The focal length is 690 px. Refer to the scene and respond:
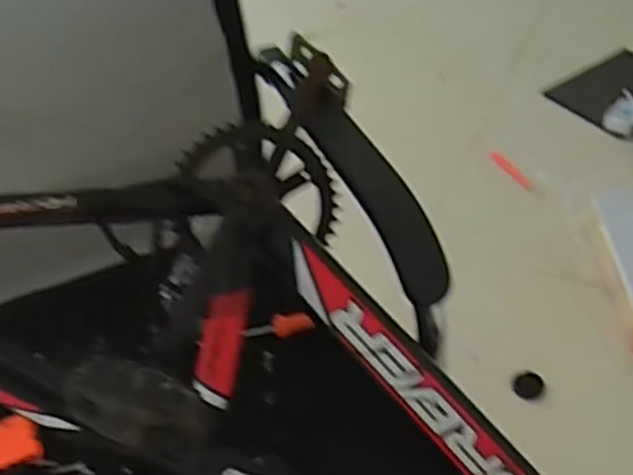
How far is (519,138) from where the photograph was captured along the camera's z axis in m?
1.503

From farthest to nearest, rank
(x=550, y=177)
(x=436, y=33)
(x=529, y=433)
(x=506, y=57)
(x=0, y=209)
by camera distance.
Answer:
1. (x=436, y=33)
2. (x=506, y=57)
3. (x=550, y=177)
4. (x=529, y=433)
5. (x=0, y=209)

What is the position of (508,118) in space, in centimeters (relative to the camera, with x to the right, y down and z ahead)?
(43.8, -27.1, 158.2)

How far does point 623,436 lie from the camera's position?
1.125 metres

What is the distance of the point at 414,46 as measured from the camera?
2.100 metres

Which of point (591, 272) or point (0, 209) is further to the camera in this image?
point (591, 272)

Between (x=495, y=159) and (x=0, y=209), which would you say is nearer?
(x=0, y=209)

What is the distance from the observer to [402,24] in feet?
7.393

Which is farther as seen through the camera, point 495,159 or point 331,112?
point 495,159

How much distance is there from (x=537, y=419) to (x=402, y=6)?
1.703 metres

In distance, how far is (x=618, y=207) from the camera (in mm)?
1359

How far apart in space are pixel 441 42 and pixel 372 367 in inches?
66.65

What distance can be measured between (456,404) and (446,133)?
3.731 feet

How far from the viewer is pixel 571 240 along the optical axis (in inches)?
53.76

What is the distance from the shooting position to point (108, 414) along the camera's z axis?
41.3cm

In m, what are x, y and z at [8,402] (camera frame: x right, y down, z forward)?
(-0.237, 0.127, 0.525)

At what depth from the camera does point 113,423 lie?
41.3cm

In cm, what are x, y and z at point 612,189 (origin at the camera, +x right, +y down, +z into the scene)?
(58.0, -9.4, 136.6)

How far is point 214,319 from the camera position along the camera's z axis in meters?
0.584

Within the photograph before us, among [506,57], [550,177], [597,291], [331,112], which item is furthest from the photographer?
[506,57]

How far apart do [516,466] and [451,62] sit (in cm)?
155.4

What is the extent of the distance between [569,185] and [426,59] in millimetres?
751

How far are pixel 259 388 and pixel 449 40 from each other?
1656 millimetres
